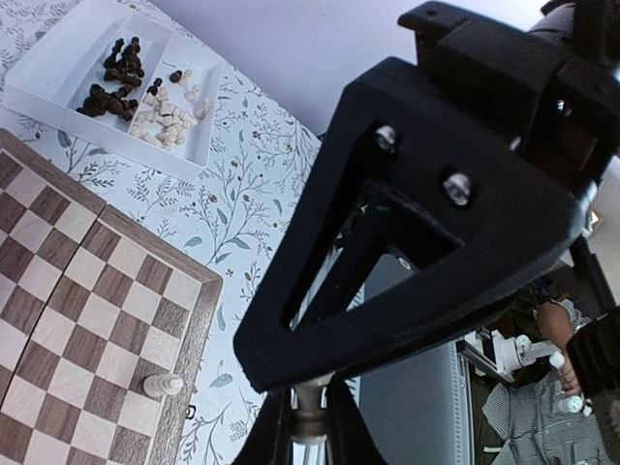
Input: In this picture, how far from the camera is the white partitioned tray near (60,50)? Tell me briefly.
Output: The camera is separated from the white partitioned tray near (60,50) by 31.0 cm.
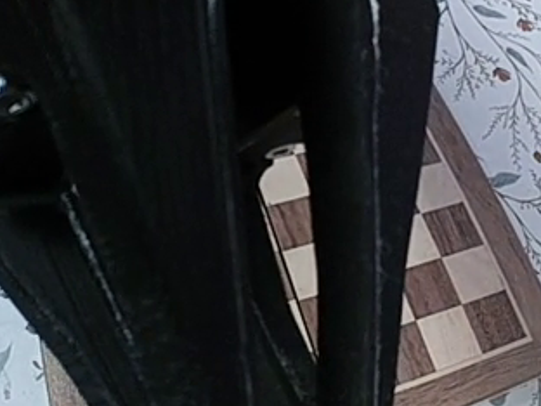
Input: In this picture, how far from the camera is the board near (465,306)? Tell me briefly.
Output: The camera is separated from the board near (465,306) by 31.7 cm.
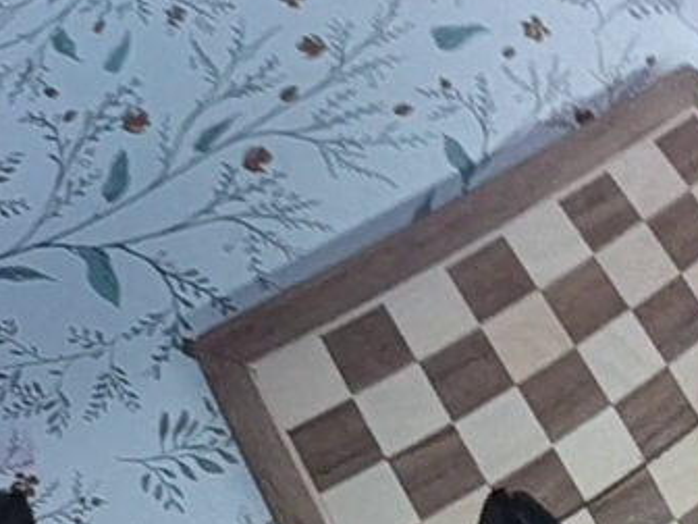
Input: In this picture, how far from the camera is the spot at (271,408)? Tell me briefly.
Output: The camera is separated from the spot at (271,408) by 29.2 cm.
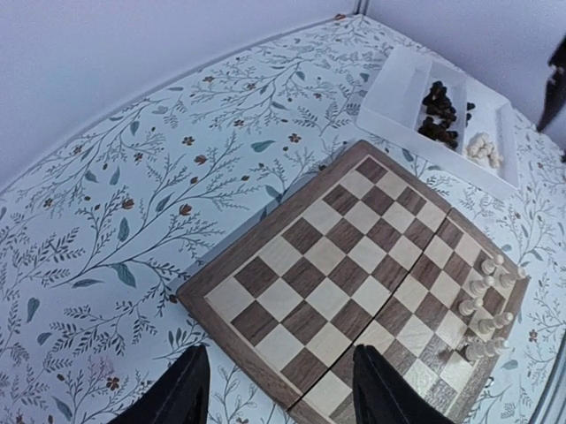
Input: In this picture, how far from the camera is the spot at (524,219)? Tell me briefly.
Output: The camera is separated from the spot at (524,219) by 35.3 cm.
